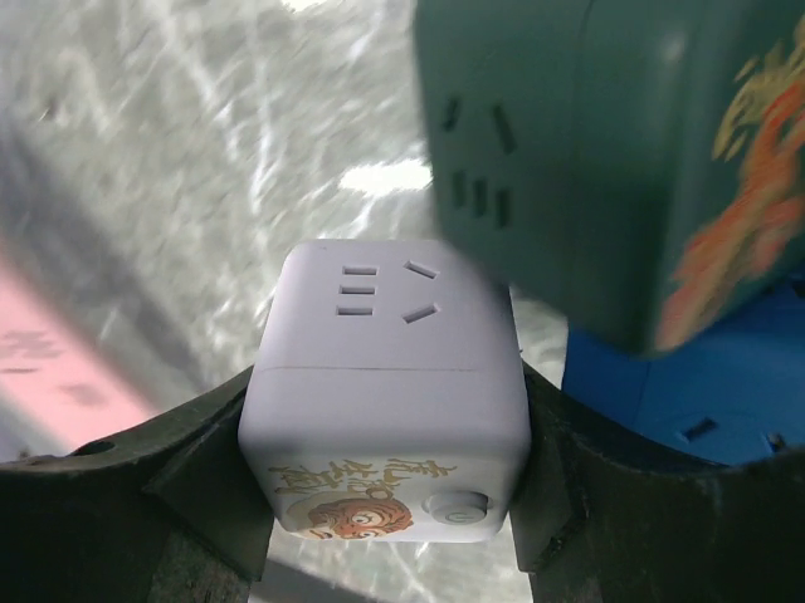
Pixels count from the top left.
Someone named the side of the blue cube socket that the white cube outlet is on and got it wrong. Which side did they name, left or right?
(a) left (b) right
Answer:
(b) right
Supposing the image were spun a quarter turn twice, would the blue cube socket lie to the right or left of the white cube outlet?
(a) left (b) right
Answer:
(a) left
